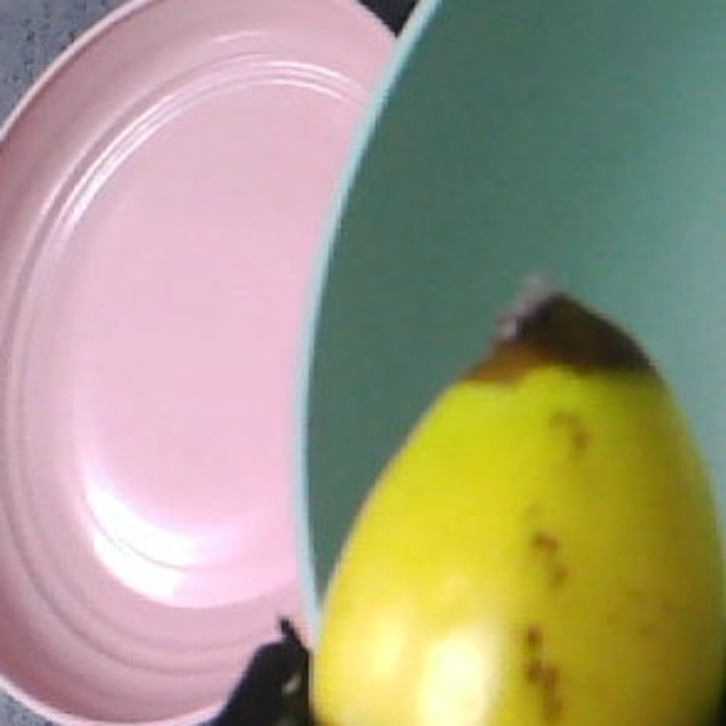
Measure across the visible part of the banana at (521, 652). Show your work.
True size: about 3.2 cm
Edges: (317, 648), (724, 656)
Apparent size = sqrt((724 - 317)^2 + (656 - 648)^2) = 407 px
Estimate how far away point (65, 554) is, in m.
0.345
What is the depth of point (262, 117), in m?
0.331
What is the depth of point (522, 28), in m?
0.195
